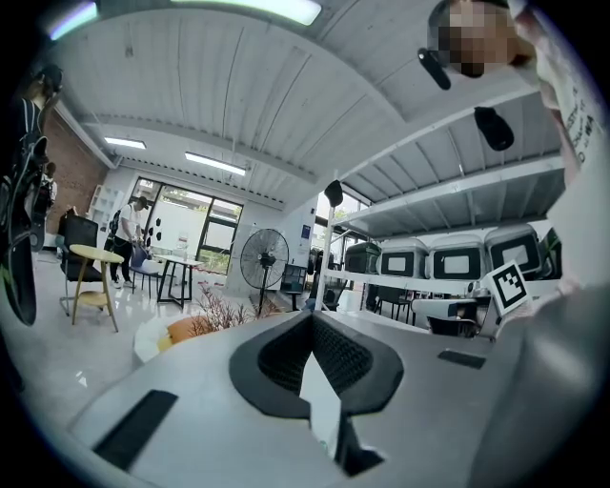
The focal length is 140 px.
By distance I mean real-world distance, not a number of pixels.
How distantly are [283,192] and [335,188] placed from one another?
2.977m

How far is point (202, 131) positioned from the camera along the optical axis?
1815 millimetres

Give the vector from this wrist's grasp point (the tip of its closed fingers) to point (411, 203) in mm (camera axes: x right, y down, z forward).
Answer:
(532, -256, 543)

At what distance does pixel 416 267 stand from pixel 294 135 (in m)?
2.381

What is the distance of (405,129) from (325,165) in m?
1.541

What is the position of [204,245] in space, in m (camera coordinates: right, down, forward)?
(-2.957, 0.099, 3.577)

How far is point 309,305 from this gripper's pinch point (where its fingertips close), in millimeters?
1698

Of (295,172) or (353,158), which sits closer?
(353,158)

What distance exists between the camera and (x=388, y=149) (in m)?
0.829

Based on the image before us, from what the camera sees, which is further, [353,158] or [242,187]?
[242,187]

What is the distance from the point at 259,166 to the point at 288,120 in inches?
54.02

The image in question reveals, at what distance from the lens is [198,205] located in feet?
11.711

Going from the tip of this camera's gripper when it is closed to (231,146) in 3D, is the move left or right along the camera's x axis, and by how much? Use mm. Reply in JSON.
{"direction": "left", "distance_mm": 1373}

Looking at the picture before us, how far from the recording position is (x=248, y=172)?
311.9 centimetres

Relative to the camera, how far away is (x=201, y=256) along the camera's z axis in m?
3.506

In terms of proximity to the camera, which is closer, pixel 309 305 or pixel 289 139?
pixel 309 305

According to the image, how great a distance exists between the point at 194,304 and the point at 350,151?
3.759 meters

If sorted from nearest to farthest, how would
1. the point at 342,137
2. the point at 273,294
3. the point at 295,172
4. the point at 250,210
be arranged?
1. the point at 342,137
2. the point at 295,172
3. the point at 273,294
4. the point at 250,210

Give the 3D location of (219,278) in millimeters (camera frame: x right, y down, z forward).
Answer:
(-2231, 927, 3229)

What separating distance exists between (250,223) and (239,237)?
0.707 meters

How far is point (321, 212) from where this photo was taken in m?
5.419

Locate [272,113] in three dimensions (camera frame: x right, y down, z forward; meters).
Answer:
(-0.511, -1.797, 1.593)

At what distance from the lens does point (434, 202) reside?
618mm

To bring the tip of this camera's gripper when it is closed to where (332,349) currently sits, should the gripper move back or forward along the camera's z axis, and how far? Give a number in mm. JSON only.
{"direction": "back", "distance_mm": 34}

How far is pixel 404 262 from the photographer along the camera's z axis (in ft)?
2.507

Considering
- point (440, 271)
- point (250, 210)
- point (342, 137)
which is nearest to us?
point (440, 271)

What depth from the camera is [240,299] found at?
2.998 meters
